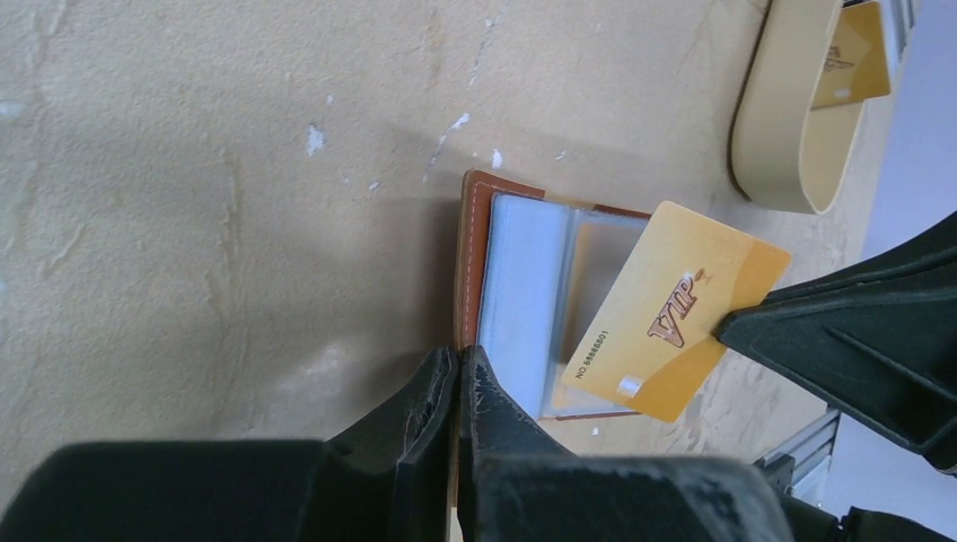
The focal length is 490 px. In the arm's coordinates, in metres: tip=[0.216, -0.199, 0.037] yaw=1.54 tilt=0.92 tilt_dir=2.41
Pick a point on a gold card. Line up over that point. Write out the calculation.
Gold card: pixel (702, 271)
Going straight down, the gripper lands at: (404, 333)
Offset right in the picture ≈ 0.089 m
Offset up in the picture ≈ 0.021 m
Picture right, in the arm's axes = (cos(yaw), sin(yaw)) = (cos(1.54), sin(1.54)) = (0.031, 1.000)
Picture up, in the arm's axes = (-sin(yaw), cos(yaw)) = (-1.000, 0.031)
Move = offset right · picture right + offset up · picture up = 0.089 · (0.031, 1.000) + 0.021 · (-1.000, 0.031) = (-0.018, 0.090) m
New position = tip + move = (0.216, -0.199) + (-0.018, 0.090) = (0.198, -0.109) m
Distance to move = √((-0.018)² + 0.090²) = 0.092 m
Lined up before the move (within 0.02 m)? 0.092 ≥ 0.02, so no
